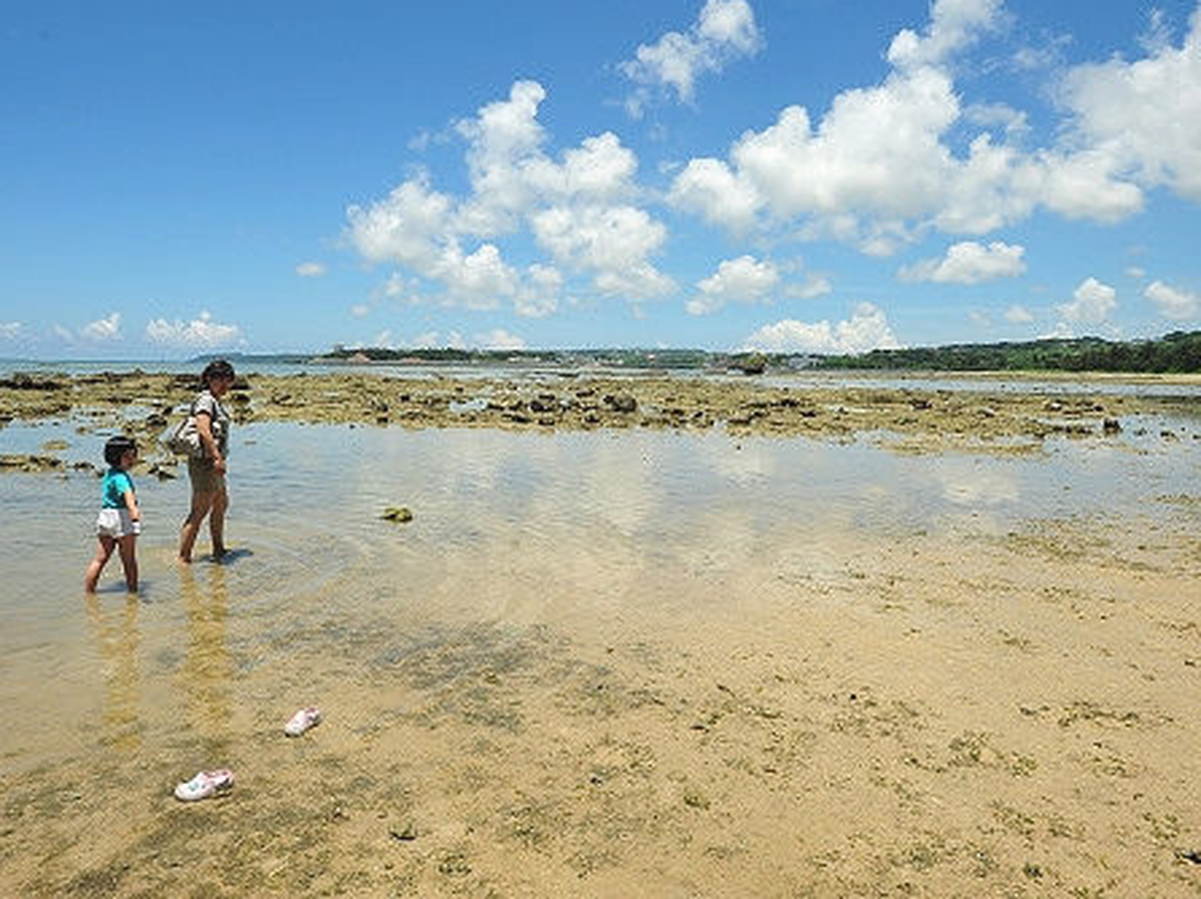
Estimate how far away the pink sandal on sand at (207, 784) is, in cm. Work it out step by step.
Endpoints: (173, 793), (233, 778)
Actual span ≈ 39.4 cm
Span in the image = √((233 - 173)² + (793 - 778)²) = 62 px
Focal length ≈ 840 px
Distance from the camera = focal length × actual span / span in the image = 840 × 39.4 / 62 = 533.8 cm
